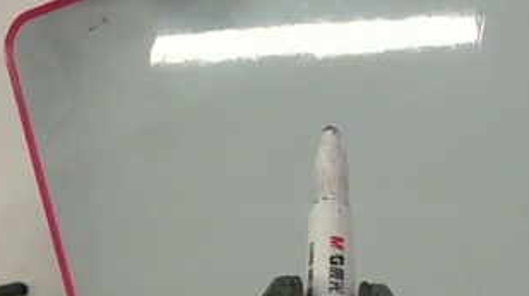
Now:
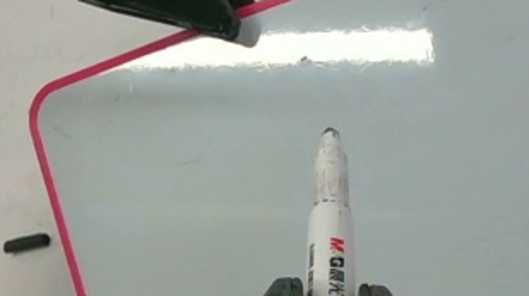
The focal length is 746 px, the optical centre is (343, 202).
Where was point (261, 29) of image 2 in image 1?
moved
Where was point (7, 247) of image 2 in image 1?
out of view
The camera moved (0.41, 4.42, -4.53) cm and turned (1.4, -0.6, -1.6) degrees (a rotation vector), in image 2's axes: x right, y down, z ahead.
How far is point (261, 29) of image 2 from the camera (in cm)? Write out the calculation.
Same point in image 1: it moved, so can't triangulate
Estimated depth ≈ 43.1 cm
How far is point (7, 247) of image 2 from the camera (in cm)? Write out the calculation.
Same point in image 1: out of view, so can't triangulate
Estimated depth ≈ 65.4 cm
